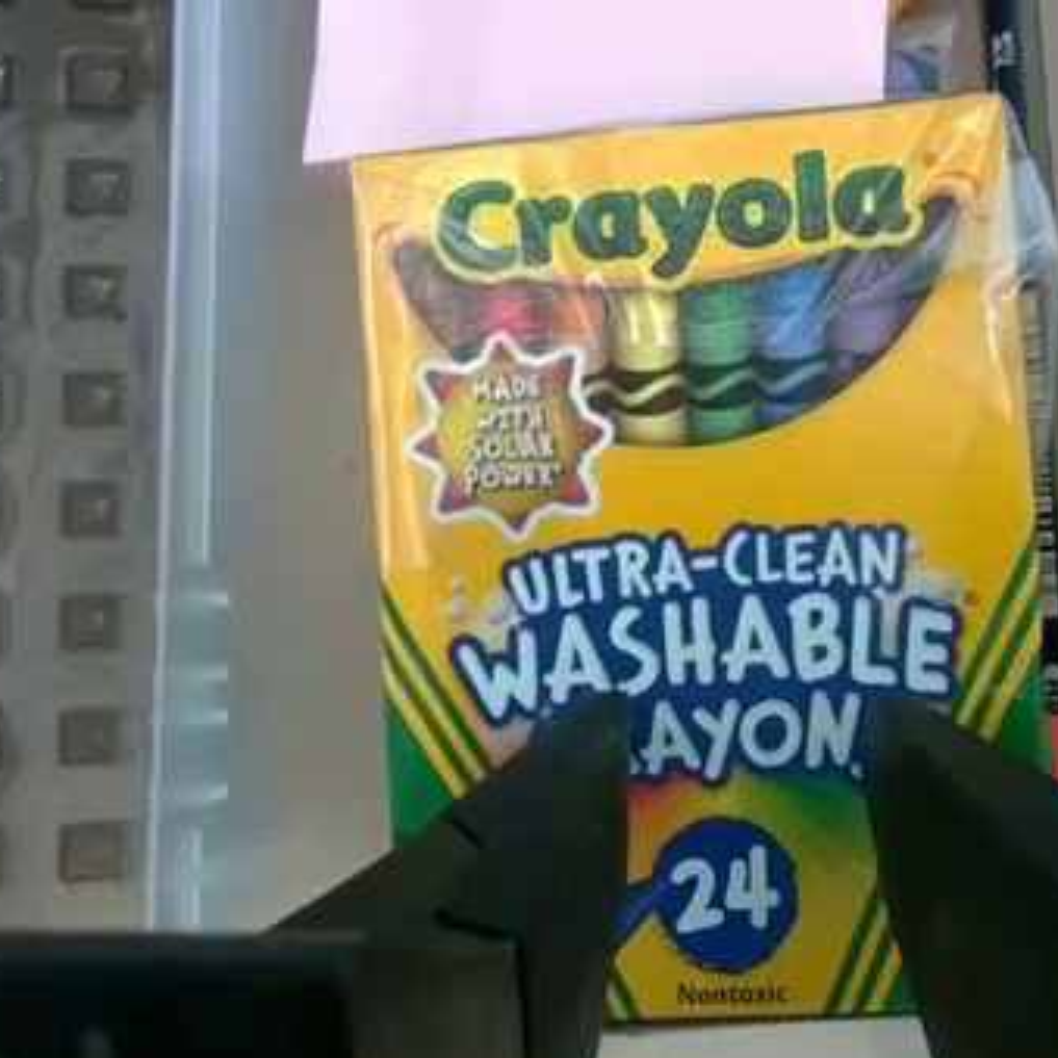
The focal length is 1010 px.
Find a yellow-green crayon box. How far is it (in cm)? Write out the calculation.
Pixel: (703, 494)
Edge pixels: (681, 126), (733, 1014)
Span in pixels = √((733 − 681)² + (1014 − 126)²) = 890 px
Real span ≈ 8.8 cm
Distance = focal length × real span / span in pixels = 1010 × 8.8 / 890 = 10.0 cm
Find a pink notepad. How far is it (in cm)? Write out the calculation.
Pixel: (441, 73)
Edge pixels: (313, 81), (881, 81)
Span in pixels = 881 − 313 = 568 px
Real span ≈ 7.1 cm
Distance = focal length × real span / span in pixels = 1010 × 7.1 / 568 = 12.6 cm
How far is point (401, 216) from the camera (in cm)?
10.3
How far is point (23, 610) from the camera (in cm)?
15.6
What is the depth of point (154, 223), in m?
0.157
